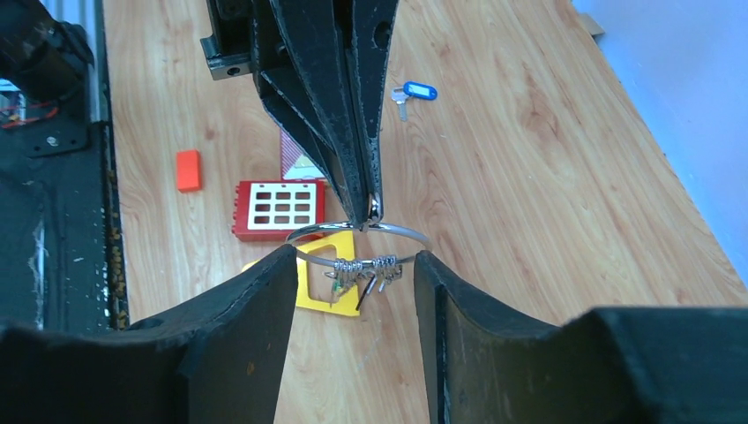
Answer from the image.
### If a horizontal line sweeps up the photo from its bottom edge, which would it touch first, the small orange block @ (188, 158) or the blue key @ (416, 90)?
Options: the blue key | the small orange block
the small orange block

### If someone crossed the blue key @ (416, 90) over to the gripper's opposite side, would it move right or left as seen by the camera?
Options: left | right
left

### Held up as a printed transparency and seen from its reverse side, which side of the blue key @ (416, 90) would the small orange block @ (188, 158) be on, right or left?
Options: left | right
right

